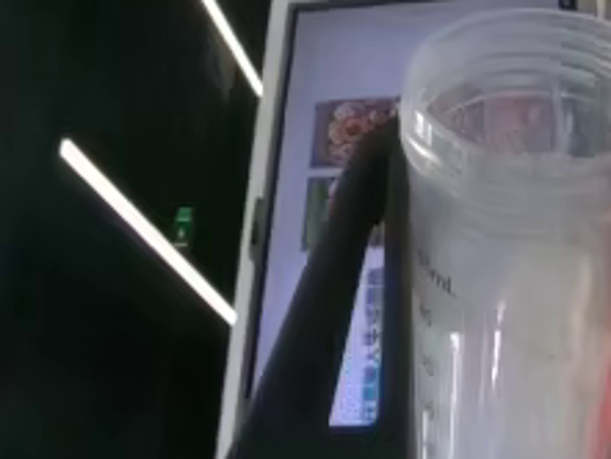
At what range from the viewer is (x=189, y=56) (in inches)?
248.62

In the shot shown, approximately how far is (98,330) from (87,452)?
68.1 centimetres

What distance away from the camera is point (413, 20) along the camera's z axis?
3.49 metres

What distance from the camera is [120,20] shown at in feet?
18.86

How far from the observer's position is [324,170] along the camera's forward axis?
3385mm

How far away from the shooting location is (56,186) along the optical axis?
5.23 metres

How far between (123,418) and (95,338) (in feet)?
1.76

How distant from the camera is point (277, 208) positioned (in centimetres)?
341.0

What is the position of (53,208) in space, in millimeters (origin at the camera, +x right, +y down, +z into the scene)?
(-1355, -123, 5202)

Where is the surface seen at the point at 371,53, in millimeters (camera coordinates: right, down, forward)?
(270, -693, 3502)

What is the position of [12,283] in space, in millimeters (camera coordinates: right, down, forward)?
(-1482, 270, 4924)

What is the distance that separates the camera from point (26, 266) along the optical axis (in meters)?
5.00

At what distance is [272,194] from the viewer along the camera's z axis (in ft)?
11.29

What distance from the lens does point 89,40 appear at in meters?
5.50
